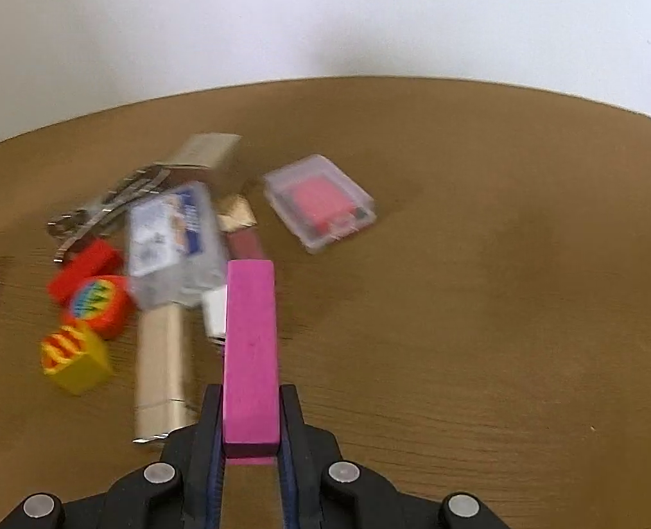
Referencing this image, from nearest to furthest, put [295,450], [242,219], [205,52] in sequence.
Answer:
[295,450], [242,219], [205,52]

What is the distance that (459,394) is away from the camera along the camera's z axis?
17.7cm

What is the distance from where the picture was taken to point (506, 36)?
356 mm

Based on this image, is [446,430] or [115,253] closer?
[446,430]

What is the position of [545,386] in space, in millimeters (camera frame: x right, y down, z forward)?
(114, 57, 172)

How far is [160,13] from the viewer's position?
399 millimetres

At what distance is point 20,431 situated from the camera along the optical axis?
7.01 inches

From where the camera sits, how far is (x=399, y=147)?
12.62 inches

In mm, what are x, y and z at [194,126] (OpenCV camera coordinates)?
(-142, -159, 414)

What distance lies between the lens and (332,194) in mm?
253

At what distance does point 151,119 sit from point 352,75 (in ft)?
0.855

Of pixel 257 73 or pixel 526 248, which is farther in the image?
pixel 257 73

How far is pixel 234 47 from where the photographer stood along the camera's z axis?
431 millimetres

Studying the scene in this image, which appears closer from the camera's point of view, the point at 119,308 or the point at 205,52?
the point at 119,308

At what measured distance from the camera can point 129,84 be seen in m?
0.482

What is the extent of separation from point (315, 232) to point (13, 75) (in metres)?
0.641

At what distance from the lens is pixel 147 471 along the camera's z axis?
0.067m

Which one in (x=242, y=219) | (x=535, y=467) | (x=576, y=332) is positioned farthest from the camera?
(x=242, y=219)

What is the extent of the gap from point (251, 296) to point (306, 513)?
7.0cm

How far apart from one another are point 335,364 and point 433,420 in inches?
2.26

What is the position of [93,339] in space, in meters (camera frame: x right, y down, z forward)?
(-0.136, 0.043, 0.203)

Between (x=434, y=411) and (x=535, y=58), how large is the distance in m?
0.405

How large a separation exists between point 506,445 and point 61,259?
31.8 cm
